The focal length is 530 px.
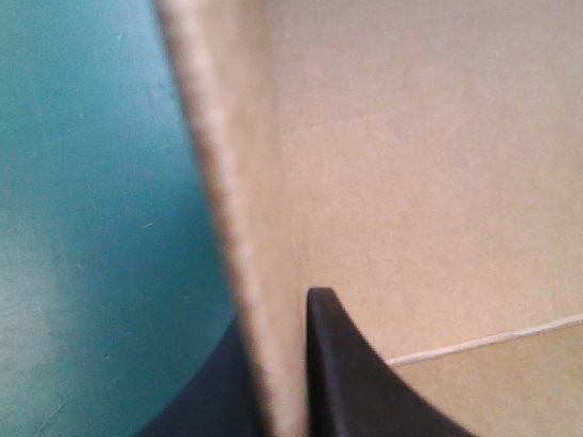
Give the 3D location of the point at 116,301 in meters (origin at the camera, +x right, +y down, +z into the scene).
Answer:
(-0.077, 0.036, 0.235)

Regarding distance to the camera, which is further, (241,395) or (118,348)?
(118,348)

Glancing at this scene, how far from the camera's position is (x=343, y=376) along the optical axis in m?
0.083

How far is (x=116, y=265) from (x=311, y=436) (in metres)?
0.166

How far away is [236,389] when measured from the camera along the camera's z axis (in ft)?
0.260

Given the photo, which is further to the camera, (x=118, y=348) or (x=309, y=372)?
(x=118, y=348)

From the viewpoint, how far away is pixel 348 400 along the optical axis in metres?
0.076

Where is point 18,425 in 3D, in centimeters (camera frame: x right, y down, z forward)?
(-11.7, 8.9, 23.4)

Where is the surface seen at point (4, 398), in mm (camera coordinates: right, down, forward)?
(-122, 77, 232)

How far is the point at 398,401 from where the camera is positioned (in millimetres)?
75

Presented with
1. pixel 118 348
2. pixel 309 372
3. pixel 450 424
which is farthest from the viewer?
pixel 118 348

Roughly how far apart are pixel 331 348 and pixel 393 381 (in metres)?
0.013

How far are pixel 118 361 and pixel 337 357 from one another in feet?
0.575

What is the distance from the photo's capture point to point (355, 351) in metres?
0.090

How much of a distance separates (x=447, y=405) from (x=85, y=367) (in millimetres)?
151

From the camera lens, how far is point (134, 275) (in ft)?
0.770

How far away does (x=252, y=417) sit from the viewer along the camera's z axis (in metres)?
0.072

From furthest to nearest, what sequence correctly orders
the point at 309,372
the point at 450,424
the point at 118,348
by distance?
the point at 118,348, the point at 309,372, the point at 450,424

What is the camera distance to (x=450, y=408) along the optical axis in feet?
0.622

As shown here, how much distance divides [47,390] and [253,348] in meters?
0.182

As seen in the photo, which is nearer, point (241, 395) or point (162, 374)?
point (241, 395)

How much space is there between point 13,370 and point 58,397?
0.074ft

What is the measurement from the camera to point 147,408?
240mm
